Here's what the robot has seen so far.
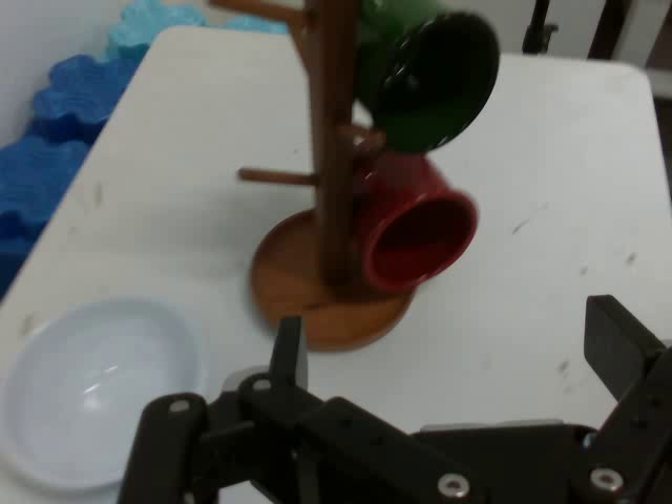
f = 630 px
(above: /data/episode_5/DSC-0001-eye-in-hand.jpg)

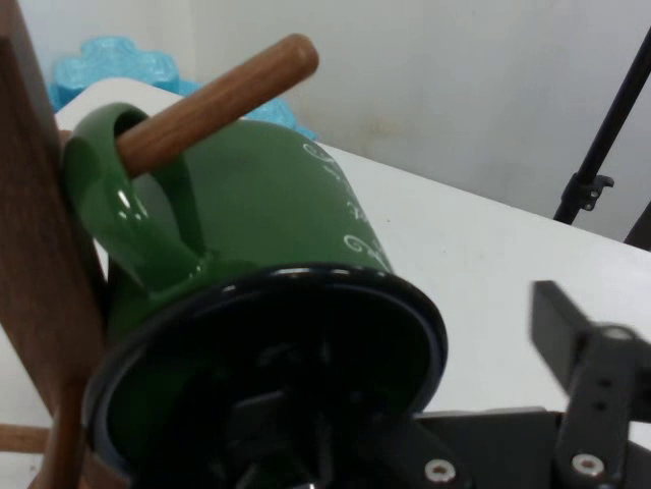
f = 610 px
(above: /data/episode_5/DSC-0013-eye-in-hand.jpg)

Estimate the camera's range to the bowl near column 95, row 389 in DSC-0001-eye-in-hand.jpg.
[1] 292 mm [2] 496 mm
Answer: [2]
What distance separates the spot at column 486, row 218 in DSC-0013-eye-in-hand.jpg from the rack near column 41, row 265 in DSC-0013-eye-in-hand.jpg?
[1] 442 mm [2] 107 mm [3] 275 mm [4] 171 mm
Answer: [1]
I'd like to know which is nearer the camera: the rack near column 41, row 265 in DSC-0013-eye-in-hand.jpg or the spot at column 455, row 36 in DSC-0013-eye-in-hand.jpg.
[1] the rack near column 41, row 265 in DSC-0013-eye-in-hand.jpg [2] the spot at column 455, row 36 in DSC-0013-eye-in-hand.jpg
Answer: [1]
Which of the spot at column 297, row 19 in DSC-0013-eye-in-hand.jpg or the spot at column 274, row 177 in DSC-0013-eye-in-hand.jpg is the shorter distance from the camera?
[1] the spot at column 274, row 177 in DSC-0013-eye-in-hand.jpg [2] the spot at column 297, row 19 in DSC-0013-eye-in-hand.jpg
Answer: [1]
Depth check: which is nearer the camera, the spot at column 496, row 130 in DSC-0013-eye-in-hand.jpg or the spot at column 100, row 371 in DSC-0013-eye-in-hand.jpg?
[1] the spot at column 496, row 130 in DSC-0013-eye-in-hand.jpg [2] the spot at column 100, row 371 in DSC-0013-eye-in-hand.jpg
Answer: [2]
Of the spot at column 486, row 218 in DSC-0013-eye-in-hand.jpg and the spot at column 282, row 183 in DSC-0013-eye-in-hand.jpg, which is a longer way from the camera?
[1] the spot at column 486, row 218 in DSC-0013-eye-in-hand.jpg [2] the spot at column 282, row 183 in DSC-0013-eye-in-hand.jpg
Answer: [1]
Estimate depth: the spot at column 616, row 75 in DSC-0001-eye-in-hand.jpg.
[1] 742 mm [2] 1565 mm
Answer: [1]
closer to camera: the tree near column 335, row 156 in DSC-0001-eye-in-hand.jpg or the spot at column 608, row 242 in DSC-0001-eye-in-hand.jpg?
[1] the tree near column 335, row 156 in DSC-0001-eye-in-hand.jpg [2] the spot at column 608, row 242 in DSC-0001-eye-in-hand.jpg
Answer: [1]
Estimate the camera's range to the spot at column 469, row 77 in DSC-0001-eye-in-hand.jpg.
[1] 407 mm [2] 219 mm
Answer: [1]
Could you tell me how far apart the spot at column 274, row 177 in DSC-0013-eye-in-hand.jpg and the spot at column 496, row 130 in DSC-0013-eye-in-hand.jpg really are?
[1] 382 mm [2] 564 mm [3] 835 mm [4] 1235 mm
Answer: [3]
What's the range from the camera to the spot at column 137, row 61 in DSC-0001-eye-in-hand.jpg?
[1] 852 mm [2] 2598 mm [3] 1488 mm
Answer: [1]
